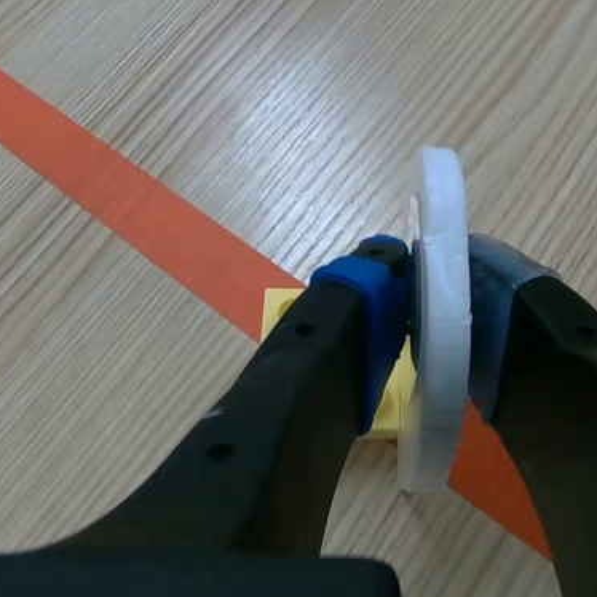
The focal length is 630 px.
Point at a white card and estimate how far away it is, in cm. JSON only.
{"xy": [438, 307], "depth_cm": 9.1}
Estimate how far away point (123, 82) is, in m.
0.207
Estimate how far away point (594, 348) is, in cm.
8.1
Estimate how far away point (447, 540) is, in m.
0.143
